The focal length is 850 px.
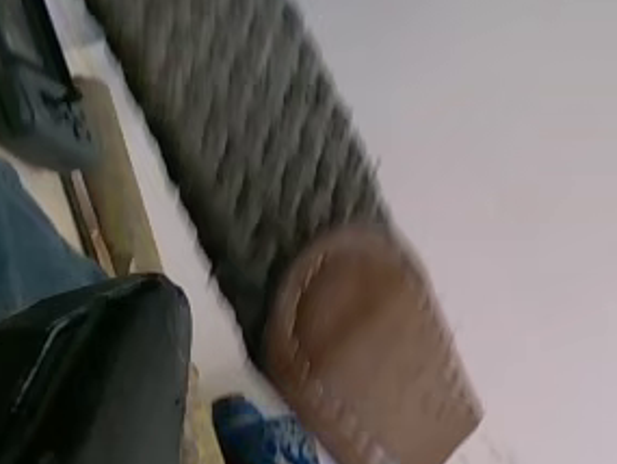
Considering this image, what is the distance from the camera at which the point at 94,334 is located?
76mm

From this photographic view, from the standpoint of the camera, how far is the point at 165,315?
0.308 feet

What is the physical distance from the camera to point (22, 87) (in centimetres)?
46.9

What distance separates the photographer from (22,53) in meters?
0.501

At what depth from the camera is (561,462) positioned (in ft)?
2.023

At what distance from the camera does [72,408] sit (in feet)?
0.222

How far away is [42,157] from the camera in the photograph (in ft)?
1.662

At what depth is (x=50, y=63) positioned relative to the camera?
529mm
